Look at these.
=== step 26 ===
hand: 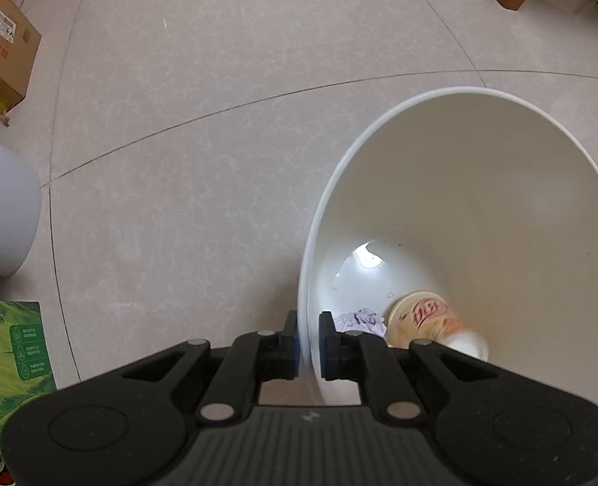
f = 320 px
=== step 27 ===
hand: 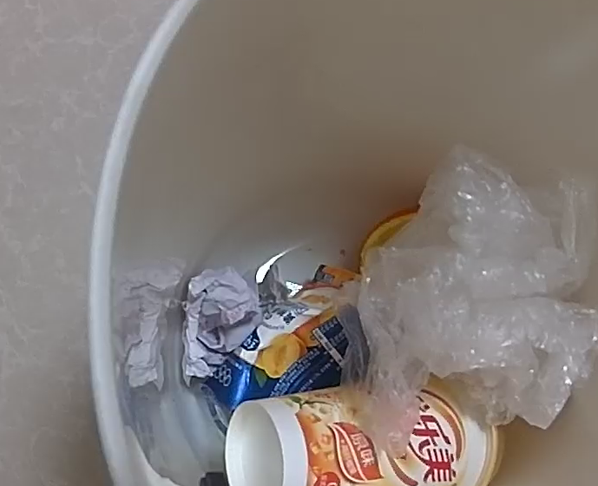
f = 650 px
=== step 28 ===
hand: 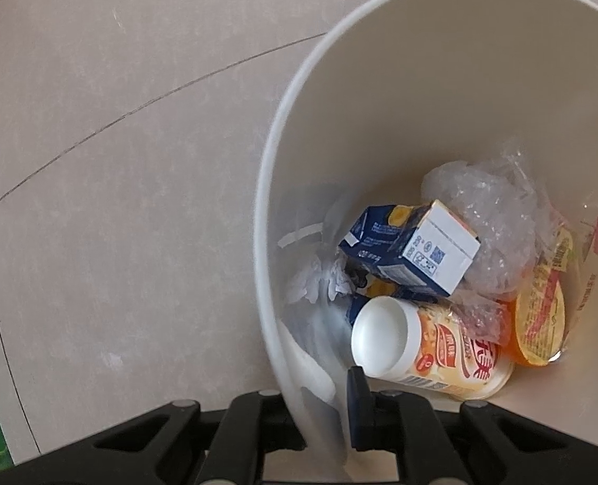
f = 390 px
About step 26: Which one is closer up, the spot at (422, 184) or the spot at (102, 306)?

The spot at (422, 184)

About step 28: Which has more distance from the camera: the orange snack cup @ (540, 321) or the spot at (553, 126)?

The orange snack cup @ (540, 321)

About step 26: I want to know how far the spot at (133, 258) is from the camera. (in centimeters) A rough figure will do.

~39 centimeters

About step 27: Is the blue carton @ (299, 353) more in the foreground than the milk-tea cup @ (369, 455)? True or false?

False

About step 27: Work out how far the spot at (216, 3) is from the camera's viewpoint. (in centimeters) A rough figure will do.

~13 centimeters

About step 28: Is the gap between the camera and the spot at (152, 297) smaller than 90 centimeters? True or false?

True

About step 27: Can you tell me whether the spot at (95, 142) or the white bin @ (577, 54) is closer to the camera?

The white bin @ (577, 54)

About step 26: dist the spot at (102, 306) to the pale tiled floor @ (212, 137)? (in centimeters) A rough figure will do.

~28 centimeters

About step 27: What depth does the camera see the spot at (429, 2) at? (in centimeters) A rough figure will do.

~19 centimeters

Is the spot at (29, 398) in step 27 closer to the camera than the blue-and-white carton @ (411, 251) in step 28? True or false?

False

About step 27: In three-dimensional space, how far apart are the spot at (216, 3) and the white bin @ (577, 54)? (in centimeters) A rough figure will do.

~14 centimeters

